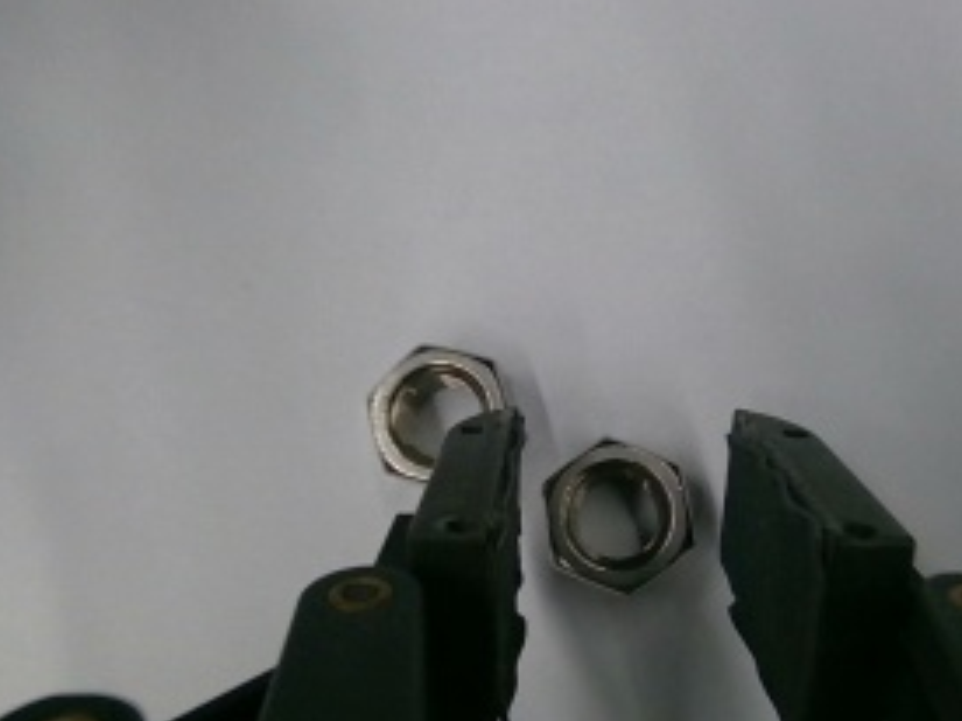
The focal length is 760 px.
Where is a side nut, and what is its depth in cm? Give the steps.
Position in the image: (617, 491)
Opposite edges: (613, 441), (626, 591)
Apparent size = sqrt((626 - 613)^2 + (591 - 441)^2) = 151 px
Actual size: about 2.2 cm
Depth = focal length * actual size / apparent size = 760 * 2.2 / 151 = 11.1 cm
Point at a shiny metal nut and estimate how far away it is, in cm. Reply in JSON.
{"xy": [432, 369], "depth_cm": 9.8}
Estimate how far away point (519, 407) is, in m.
0.126
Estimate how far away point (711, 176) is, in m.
0.129
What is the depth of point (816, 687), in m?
0.071
